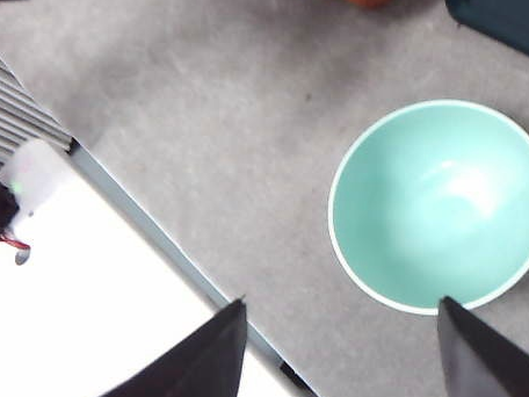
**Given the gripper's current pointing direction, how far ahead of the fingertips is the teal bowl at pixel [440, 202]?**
approximately 205 millimeters

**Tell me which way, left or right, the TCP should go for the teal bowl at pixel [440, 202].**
right

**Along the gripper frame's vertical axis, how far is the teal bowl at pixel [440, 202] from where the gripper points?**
56 millimeters down

